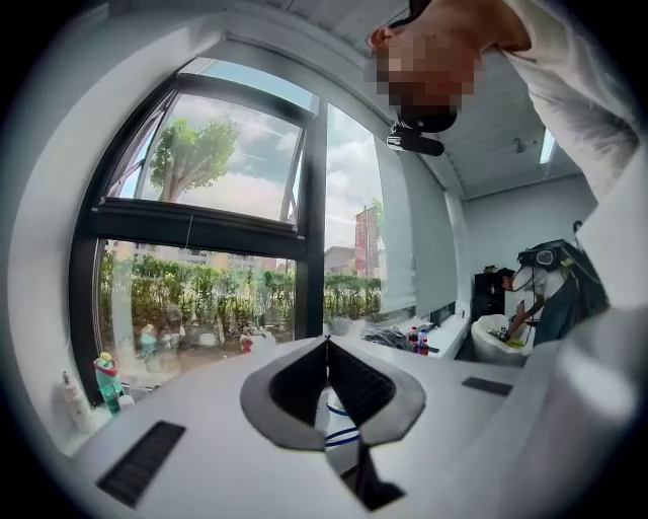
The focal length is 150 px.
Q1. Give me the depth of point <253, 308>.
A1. Around 23.5in.

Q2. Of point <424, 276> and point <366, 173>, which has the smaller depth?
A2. Point <366, 173>.

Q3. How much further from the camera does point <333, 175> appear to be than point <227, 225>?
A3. Around 11.5in.

